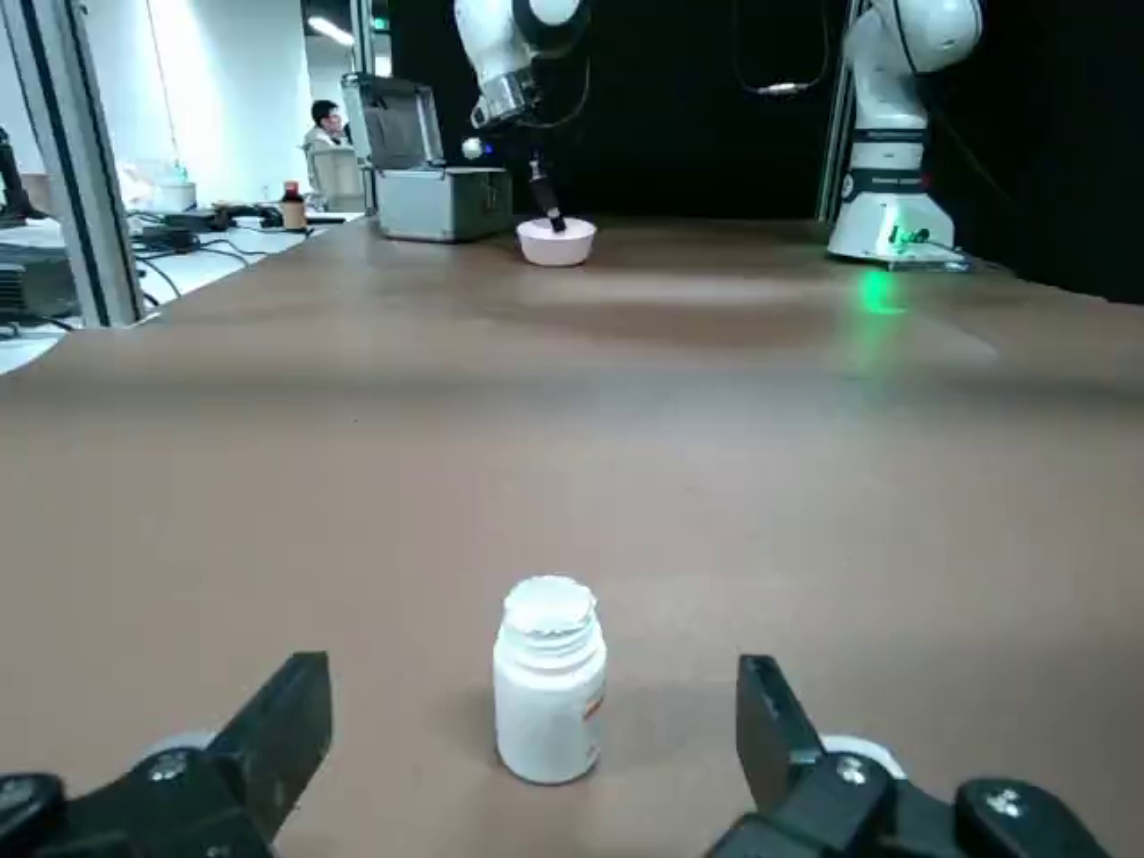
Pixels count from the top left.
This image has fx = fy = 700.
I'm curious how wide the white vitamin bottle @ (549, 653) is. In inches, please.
For the white vitamin bottle @ (549, 653), the width is 1.3 inches.
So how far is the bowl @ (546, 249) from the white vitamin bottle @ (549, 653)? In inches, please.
The actual distance between the bowl @ (546, 249) and the white vitamin bottle @ (549, 653) is close to 36.3 inches.
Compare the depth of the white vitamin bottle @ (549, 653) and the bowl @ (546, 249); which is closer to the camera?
In this photo, of the white vitamin bottle @ (549, 653) and the bowl @ (546, 249), the one closer to the camera is the white vitamin bottle.
